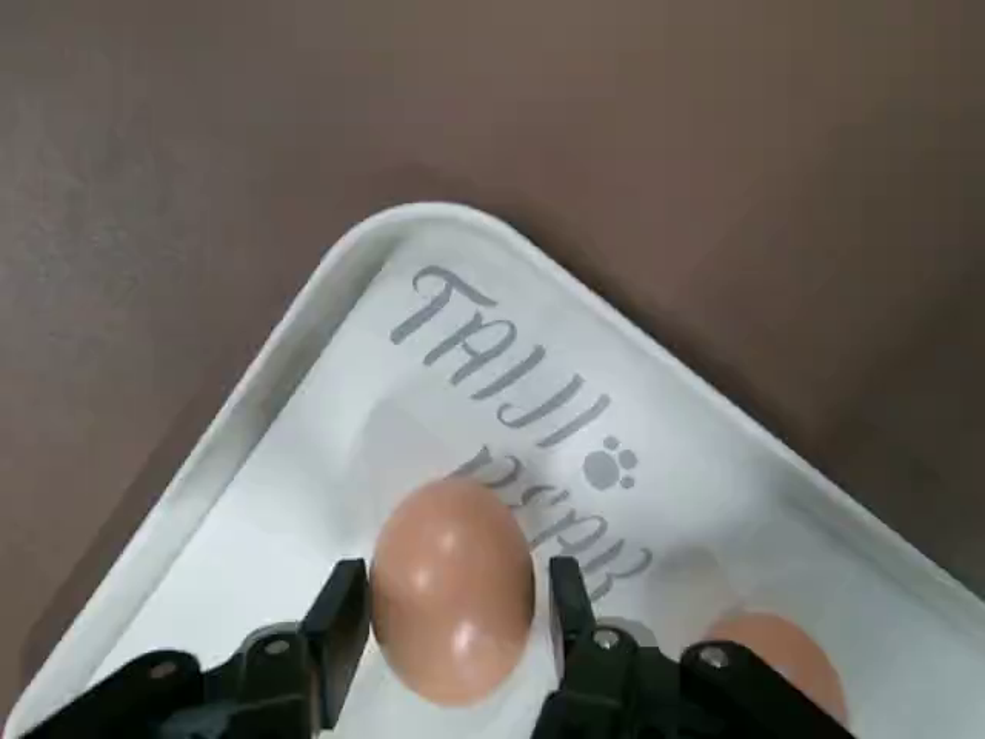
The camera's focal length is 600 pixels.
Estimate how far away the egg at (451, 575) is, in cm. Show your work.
Physical size ≈ 5.4 cm
Opposite edges: (451, 478), (451, 705)
Apparent size = 705 − 478 = 227 px
Depth = focal length × physical size / apparent size = 600 × 5.4 / 227 = 14.3 cm
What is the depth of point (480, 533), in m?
0.14
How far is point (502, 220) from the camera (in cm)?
16.1
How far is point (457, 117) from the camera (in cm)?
15.6
